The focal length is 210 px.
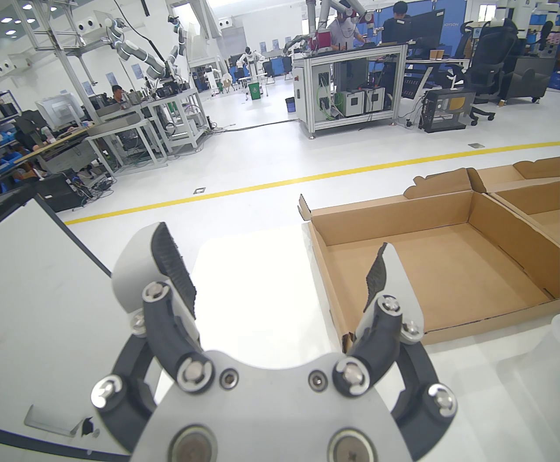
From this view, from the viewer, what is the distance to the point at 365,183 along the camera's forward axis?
1.847 metres

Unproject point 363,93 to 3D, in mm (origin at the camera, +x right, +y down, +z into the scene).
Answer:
(1143, -1782, 2577)

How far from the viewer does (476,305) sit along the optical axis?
271 mm

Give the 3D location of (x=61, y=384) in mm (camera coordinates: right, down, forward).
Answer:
(-375, 266, 330)

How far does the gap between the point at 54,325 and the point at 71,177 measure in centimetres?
308.1

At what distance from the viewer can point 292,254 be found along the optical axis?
1.351 feet

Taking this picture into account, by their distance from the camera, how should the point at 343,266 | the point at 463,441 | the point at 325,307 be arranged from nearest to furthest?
the point at 463,441 → the point at 325,307 → the point at 343,266

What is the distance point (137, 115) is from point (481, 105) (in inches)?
200.65

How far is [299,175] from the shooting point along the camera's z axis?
214.9 centimetres

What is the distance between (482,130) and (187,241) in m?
3.455

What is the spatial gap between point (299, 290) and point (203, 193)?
2102mm

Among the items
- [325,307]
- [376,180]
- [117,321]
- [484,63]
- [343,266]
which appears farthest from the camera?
[484,63]

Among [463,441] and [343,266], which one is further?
[343,266]

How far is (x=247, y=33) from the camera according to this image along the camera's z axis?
535.6 centimetres

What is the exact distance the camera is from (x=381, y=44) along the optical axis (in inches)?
93.86

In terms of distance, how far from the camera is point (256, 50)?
5.658m

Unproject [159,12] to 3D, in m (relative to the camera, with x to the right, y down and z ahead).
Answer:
(-2.665, -5.192, 4.436)

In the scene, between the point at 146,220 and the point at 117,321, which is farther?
the point at 146,220

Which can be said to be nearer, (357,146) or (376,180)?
(376,180)

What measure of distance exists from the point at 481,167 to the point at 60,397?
2794 mm

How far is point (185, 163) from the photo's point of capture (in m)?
3.009

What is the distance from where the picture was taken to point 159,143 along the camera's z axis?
10.565 ft

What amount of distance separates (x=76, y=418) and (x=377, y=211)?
67.7cm
